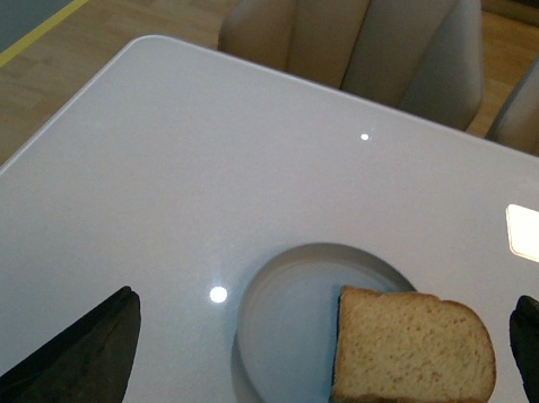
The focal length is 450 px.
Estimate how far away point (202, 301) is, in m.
0.438
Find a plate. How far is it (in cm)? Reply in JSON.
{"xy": [288, 307], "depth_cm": 44.0}
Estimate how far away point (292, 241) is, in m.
0.508
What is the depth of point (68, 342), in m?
0.078
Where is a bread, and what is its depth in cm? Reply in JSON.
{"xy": [414, 352], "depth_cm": 39.4}
